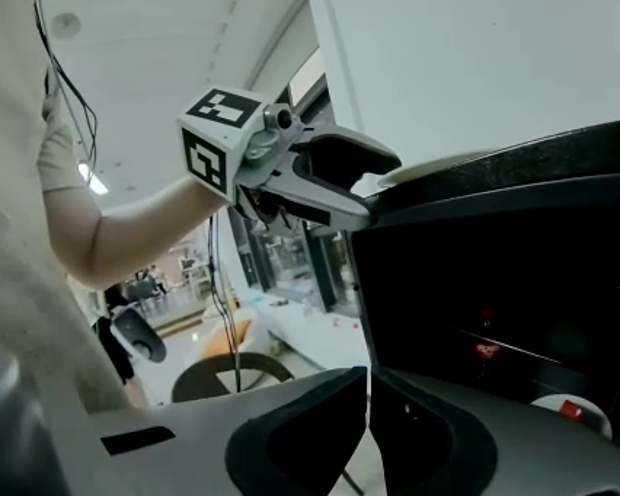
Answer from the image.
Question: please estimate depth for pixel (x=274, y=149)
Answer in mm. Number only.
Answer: 194

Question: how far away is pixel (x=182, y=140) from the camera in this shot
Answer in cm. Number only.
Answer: 19

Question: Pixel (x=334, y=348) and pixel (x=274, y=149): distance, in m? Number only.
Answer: 1.20

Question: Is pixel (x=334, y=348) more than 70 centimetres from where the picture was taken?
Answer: yes

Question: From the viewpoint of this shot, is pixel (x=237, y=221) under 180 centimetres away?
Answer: no

